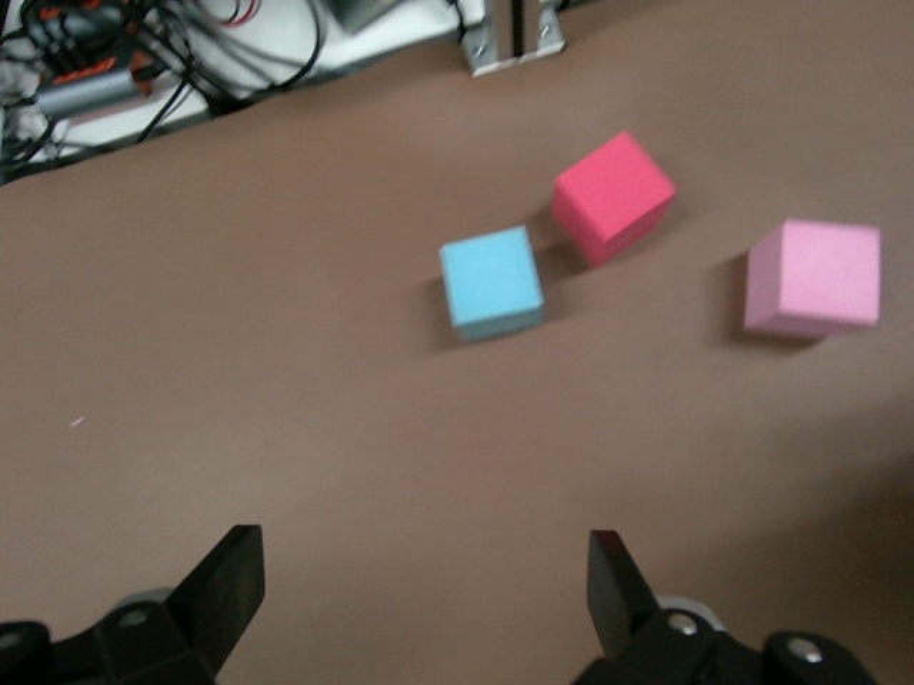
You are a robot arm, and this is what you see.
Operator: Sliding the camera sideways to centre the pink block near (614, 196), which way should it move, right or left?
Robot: right
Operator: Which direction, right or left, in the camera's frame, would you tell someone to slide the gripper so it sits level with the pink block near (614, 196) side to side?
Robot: right
